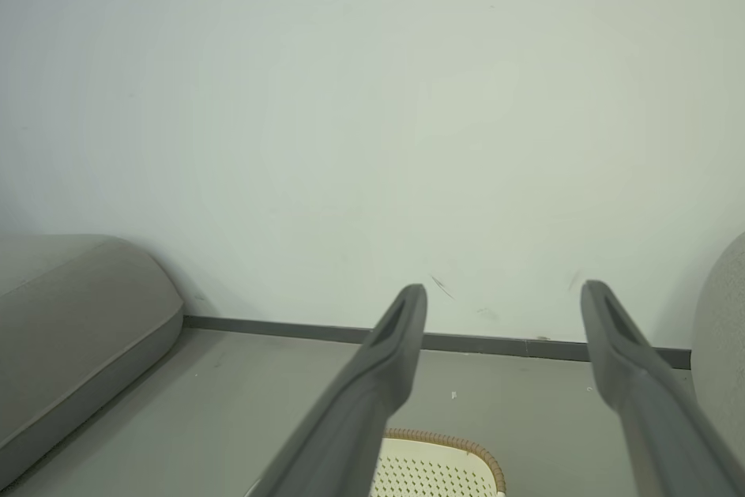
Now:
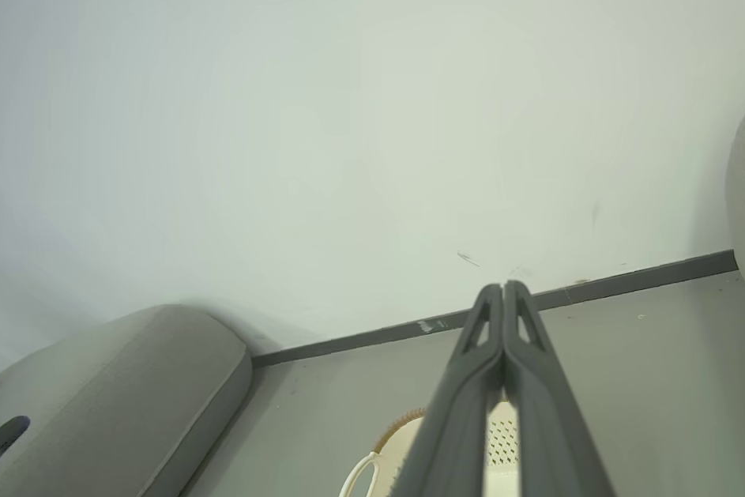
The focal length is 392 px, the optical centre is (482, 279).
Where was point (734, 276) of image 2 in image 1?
[684, 375]
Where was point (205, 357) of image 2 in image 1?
[136, 303]
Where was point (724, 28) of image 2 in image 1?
[737, 157]
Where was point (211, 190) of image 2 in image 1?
[201, 139]
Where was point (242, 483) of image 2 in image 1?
[134, 448]
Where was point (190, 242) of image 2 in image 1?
[159, 182]
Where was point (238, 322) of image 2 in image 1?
[183, 276]
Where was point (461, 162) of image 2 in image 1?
[464, 195]
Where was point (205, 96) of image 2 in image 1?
[228, 47]
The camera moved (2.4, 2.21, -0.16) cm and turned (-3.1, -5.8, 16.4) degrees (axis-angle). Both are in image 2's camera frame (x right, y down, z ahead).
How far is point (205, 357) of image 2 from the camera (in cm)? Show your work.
Same point in image 1: (136, 303)
Lens distortion: too large to triangulate
Estimated depth ~ 94.9 cm
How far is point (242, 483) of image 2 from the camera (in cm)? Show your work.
Same point in image 1: (134, 448)
Lens distortion: too large to triangulate
Estimated depth ~ 82.5 cm
